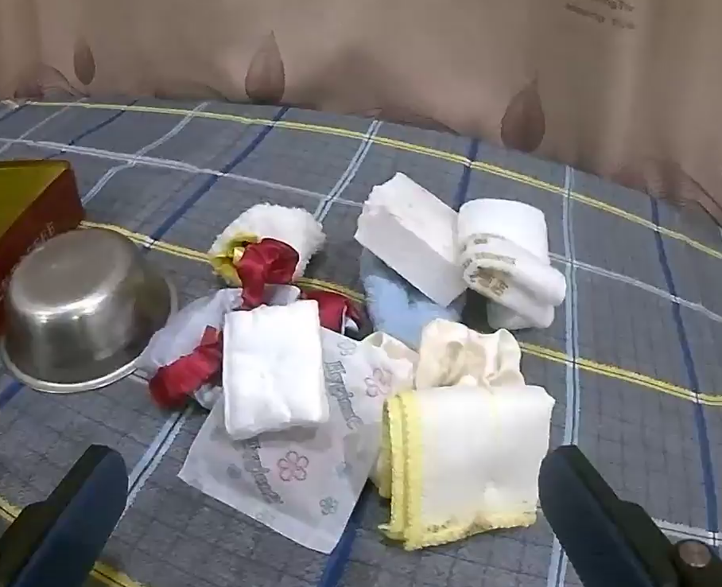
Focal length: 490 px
> From the camera's point of view, is the surface at x=549, y=239 or the surface at x=67, y=399 farther away?
the surface at x=549, y=239
> What's the straight distance from the surface at x=615, y=65 over to the surface at x=76, y=319 (centimetres)? No need to be exact. Don't use digits.
fifty centimetres
> The surface at x=615, y=65 — depth (centimetres)? No need to be exact. Don't use digits.
forty centimetres
> How far away from the viewer does the surface at x=262, y=231 sit (centimetres)? No need to be exact. Don't use digits.
twenty-nine centimetres
> Distance from camera to the surface at x=615, y=58 minus distance to the surface at x=76, y=319: what is it (centimetres)? No need to be exact. Don't use digits.
sixteen centimetres
> What's the camera's distance to the surface at x=331, y=206 (centimetres)? No need to be exact. Don't use digits.
forty-one centimetres
> Distance of the surface at x=549, y=239 relative to the surface at x=615, y=58 (centimetres)? No need to be exact. Don't use digits.
twenty-one centimetres
